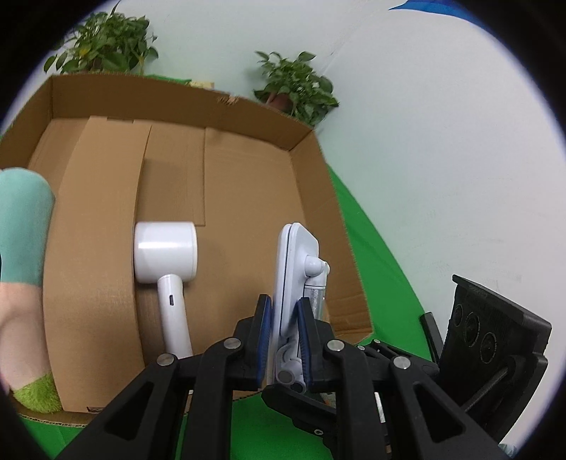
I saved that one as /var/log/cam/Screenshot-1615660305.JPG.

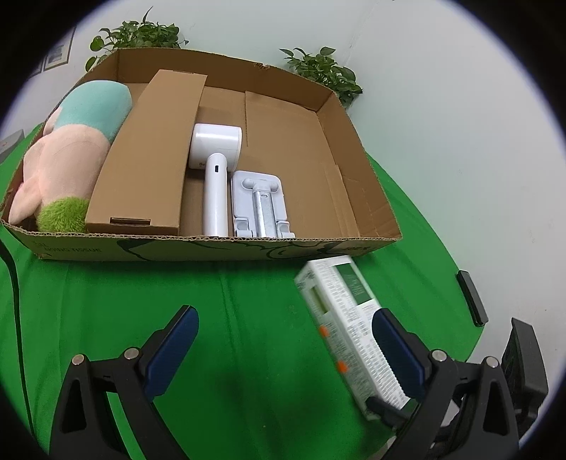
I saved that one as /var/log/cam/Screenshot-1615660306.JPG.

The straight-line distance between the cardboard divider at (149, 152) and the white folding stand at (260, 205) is 0.135 m.
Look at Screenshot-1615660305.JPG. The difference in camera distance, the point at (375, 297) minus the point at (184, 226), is 0.269 m.
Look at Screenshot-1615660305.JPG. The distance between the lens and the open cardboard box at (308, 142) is 0.358 m.
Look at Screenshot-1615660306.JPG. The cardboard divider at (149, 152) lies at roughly 0.157 m from the camera.
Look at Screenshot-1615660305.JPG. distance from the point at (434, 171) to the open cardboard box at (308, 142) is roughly 0.454 m
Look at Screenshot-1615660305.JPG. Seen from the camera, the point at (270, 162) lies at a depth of 0.351 m.
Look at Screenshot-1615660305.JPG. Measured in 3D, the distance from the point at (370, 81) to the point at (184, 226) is 0.937 m.
